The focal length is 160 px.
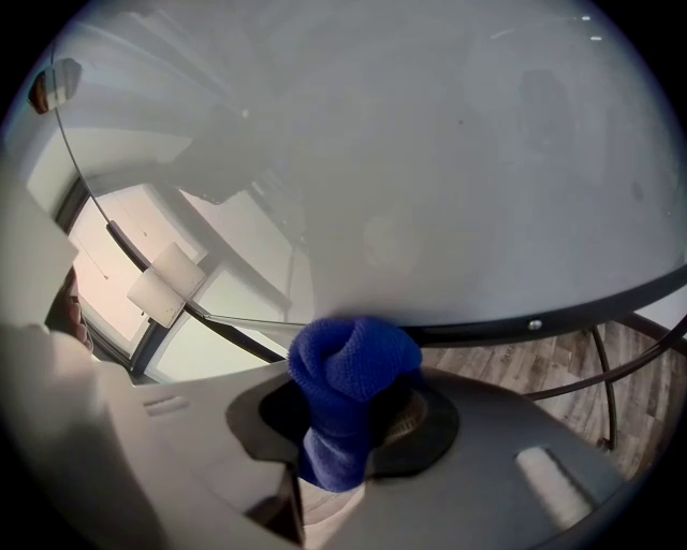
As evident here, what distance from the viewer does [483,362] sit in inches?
22.86

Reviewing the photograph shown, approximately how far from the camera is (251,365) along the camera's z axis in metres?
1.003

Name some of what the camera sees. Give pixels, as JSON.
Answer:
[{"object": "cloth", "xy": [352, 376]}]

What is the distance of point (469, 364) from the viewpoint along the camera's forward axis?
0.625m

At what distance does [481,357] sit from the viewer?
0.600 m
